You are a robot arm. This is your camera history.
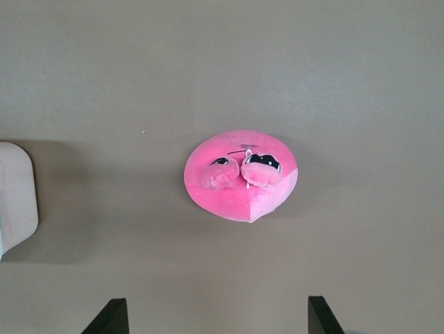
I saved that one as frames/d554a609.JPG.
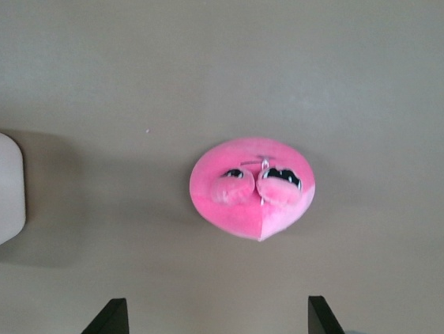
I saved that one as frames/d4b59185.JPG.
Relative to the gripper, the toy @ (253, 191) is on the right.
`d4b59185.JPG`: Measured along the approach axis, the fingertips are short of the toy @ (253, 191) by 20.6 cm.
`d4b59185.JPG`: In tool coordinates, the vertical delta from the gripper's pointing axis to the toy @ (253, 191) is 3.6 cm up.
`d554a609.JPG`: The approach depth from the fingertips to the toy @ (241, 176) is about 28.0 cm.
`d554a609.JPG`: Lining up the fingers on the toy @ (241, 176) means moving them 1.7 cm right and 4.9 cm up.
